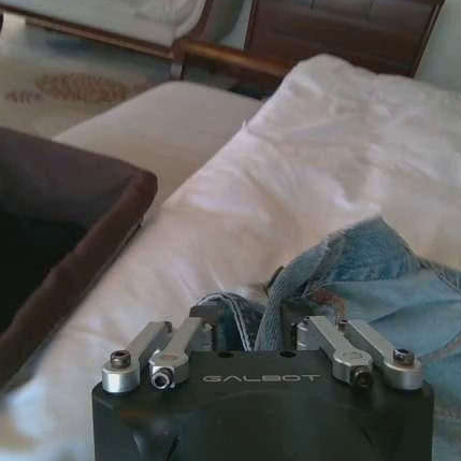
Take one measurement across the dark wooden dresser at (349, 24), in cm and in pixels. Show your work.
Actual span: about 114.5 cm
Endpoints: (252, 5), (427, 40)
Apparent span = sqrt((427 - 252)^2 + (40 - 5)^2) = 178 px
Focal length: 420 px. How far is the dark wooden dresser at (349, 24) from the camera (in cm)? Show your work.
Distance from the camera = focal length * actual span / apparent span = 420 * 114.5 / 178 = 270.2 cm
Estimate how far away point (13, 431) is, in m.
0.236
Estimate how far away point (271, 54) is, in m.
2.951
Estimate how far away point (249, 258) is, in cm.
42.9
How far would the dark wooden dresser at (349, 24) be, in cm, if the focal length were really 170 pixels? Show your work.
Distance from the camera = focal length * actual span / apparent span = 170 * 114.5 / 178 = 109.4 cm
